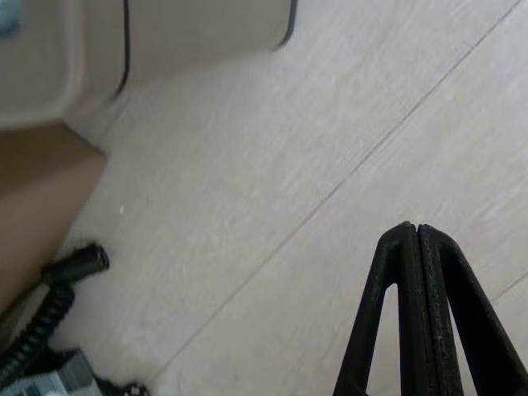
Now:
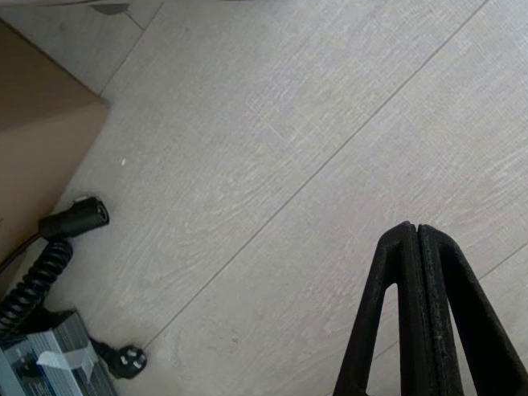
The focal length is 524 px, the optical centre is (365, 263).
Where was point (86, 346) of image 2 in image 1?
[90, 384]
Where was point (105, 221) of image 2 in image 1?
[105, 266]
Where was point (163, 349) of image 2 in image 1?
[166, 385]
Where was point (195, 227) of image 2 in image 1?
[193, 269]
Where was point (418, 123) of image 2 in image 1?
[407, 167]
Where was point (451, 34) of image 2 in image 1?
[437, 82]
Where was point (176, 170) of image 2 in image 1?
[173, 216]
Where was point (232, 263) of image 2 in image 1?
[230, 303]
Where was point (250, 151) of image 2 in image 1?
[244, 196]
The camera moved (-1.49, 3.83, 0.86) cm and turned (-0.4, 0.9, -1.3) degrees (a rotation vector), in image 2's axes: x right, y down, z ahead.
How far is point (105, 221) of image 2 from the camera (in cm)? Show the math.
Same point in image 1: (105, 266)
Lens distortion: small
Without the rotation = (105, 266) rotated by (0.4, -0.9, 1.3) degrees = (95, 256)
Parallax in y = 256 - 221 = 35 px
Pixels from centre = 256 - 263 = -7 px
Depth = (focal length * move down - pixels from centre * move ahead) / parallax = (524 * 3.83 - (-7) * 0.86) / 35 = (2006.92 - (-6.02)) / 35 = 2012.94 / 35 = 57.5 cm
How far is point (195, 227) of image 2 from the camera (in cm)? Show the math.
Same point in image 1: (193, 269)
Lens distortion: small
Without the rotation = (193, 269) rotated by (0.4, -0.9, 1.3) degrees = (184, 261)
Parallax in y = 261 - 227 = 34 px
Pixels from centre = 261 - 263 = -2 px
Depth = (focal length * move down - pixels from centre * move ahead) / parallax = (524 * 3.83 - (-2) * 0.86) / 34 = (2006.92 - (-1.72)) / 34 = 2008.64 / 34 = 59.1 cm
